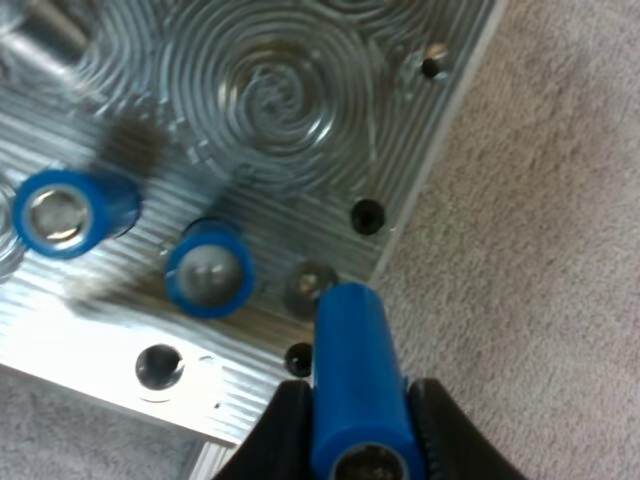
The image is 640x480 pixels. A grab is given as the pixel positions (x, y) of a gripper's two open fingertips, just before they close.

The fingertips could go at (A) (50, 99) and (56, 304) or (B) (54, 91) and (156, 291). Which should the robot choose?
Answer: A

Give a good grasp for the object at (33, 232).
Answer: [[1, 268], [160, 131]]

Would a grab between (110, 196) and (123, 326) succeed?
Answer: No

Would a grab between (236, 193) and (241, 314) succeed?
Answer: Yes

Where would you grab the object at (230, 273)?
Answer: [[219, 367], [224, 138]]

